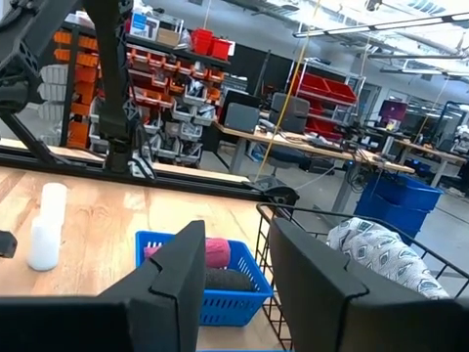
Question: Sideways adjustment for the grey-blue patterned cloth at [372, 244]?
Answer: Lining my fingers up with the grey-blue patterned cloth at [372, 244] takes a sideways move of 191 mm right.

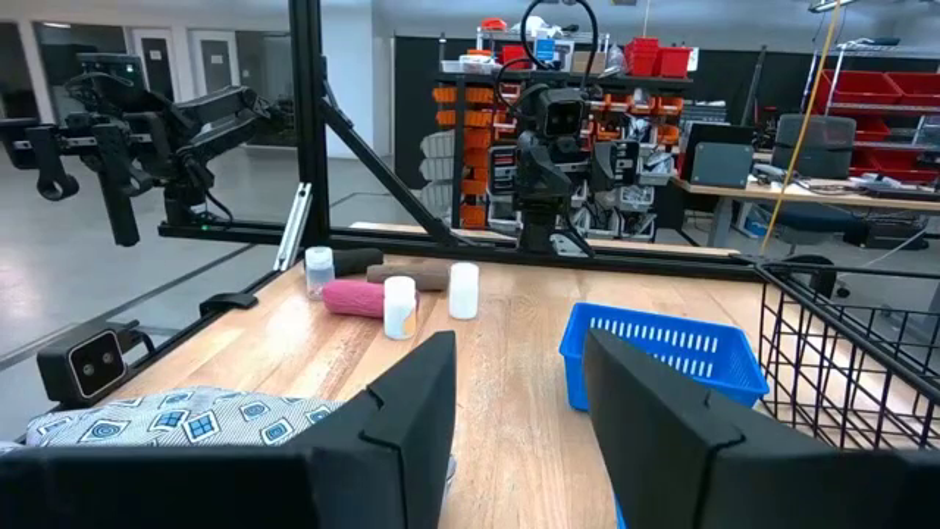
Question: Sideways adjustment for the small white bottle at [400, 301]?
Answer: Lining my fingers up with the small white bottle at [400, 301] takes a sideways move of 90 mm left.

